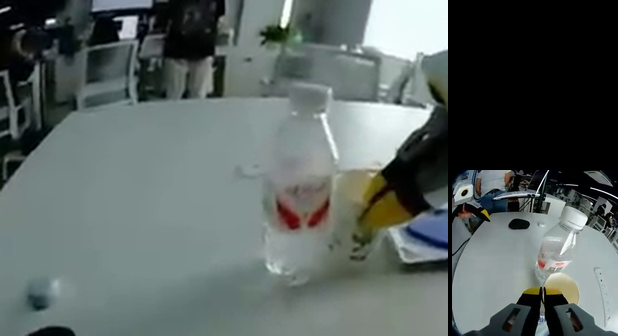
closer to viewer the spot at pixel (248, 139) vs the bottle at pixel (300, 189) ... the bottle at pixel (300, 189)
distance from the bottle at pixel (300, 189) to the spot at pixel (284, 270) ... 3 in
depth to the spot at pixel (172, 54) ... 106 in
